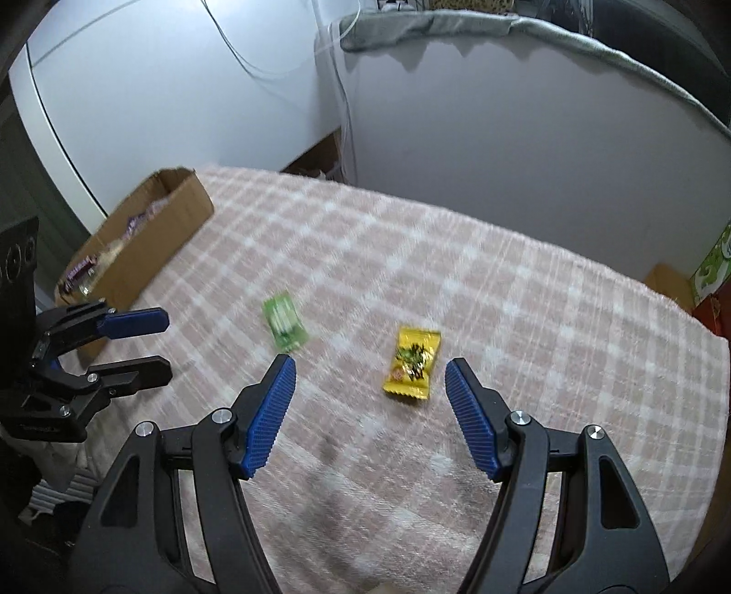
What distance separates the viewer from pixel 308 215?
273 millimetres

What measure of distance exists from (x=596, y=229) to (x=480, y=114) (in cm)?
38.8

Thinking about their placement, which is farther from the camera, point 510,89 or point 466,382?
point 510,89

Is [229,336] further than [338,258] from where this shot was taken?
No

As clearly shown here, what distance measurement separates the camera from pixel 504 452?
0.061m

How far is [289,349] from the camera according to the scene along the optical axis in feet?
0.623

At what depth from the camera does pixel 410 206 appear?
25.9 centimetres

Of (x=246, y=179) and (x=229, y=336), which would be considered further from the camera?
(x=246, y=179)

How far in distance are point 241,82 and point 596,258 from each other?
3.016 feet

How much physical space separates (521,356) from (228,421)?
170 millimetres

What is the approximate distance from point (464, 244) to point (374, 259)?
7.6cm

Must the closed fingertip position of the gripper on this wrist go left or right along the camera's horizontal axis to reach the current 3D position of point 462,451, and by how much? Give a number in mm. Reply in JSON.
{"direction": "right", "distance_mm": 53}

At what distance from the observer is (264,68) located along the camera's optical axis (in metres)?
0.424

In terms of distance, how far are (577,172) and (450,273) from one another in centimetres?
51.4

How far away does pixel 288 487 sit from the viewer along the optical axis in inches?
5.23

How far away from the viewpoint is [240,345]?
197mm

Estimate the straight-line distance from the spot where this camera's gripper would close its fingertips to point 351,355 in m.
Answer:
0.055

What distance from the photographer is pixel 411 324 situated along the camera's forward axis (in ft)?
0.618

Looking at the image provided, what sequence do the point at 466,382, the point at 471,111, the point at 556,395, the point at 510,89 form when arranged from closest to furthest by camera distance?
the point at 466,382
the point at 556,395
the point at 510,89
the point at 471,111

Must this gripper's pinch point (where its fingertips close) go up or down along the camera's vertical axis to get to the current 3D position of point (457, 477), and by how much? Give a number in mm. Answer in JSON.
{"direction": "down", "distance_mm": 70}

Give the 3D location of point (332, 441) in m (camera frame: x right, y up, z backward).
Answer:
(-0.021, -0.091, -0.150)

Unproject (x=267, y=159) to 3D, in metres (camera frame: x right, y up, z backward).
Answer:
(-0.226, 0.291, -0.557)

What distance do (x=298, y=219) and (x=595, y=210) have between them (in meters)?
0.637

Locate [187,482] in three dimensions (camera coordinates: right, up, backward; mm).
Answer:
(-128, -137, -132)

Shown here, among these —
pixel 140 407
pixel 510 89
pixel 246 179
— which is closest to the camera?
pixel 140 407

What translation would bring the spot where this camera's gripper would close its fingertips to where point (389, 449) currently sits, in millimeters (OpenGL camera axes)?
(12, -56, -14)

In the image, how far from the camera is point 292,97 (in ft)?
1.732
